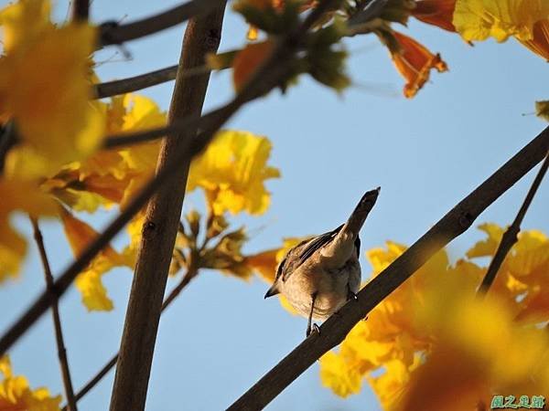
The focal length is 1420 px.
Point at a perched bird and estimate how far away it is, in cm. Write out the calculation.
Pixel: (324, 268)
Edge pixels: (295, 308), (379, 187)
Size in the image = sqrt((379 - 295)^2 + (308 - 187)^2) = 147 px
Physical size ≈ 9.9 cm
Distance from the camera = focal length * physical size / size in the image = 1420 * 9.9 / 147 = 95.6 cm
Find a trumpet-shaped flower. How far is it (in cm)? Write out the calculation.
Pixel: (234, 173)
Edge pixels: (221, 213), (246, 131)
Size in the image = sqrt((246 - 221)^2 + (213 - 131)^2) = 86 px
Physical size ≈ 5.5 cm
Distance from the camera = focal length * physical size / size in the image = 1420 * 5.5 / 86 = 90.8 cm
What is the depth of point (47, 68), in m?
0.459
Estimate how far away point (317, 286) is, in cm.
95.5
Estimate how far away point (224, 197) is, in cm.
93.2
